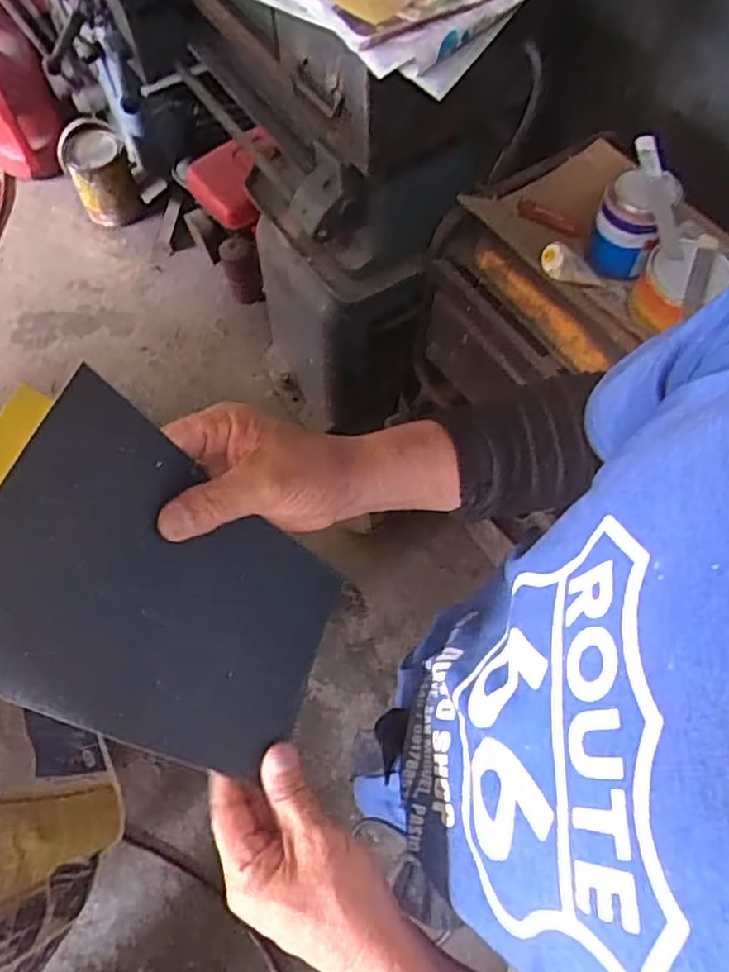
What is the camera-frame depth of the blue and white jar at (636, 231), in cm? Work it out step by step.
Edges: (665, 172), (606, 279)
True size across the line of sight ≈ 18.3 cm
Size in the image = √((665 − 606)² + (279 − 172)²) = 122 px
Focal length ≈ 650 px
Distance = focal length × true size / size in the image = 650 × 18.3 / 122 = 97.5 cm
